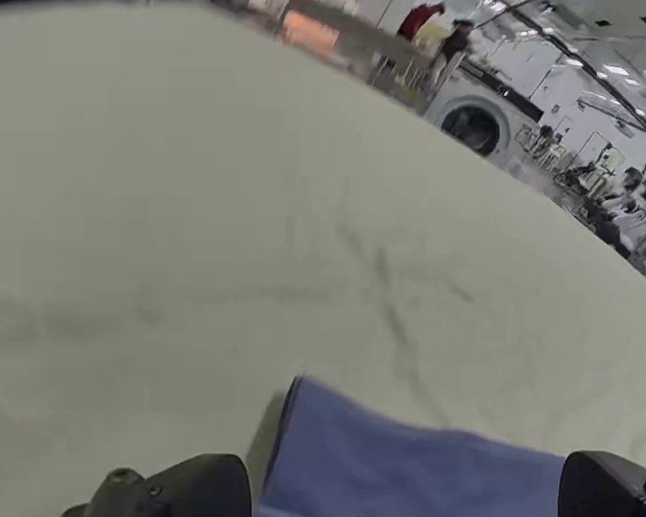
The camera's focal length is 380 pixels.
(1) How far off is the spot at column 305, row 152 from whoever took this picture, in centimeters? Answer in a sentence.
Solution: Seen from the camera, the spot at column 305, row 152 lies at a depth of 46.8 cm.
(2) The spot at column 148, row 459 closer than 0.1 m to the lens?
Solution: No
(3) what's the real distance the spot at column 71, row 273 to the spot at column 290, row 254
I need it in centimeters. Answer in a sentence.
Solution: The spot at column 71, row 273 and the spot at column 290, row 254 sit about 16.3 cm from each other.
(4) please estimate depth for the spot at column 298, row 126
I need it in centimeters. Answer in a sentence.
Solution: From the lens, the spot at column 298, row 126 is about 52.7 cm away.
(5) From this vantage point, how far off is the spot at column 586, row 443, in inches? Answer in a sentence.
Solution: Looking through the camera, the spot at column 586, row 443 is about 10.6 in away.
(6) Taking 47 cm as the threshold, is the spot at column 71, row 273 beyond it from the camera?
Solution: No
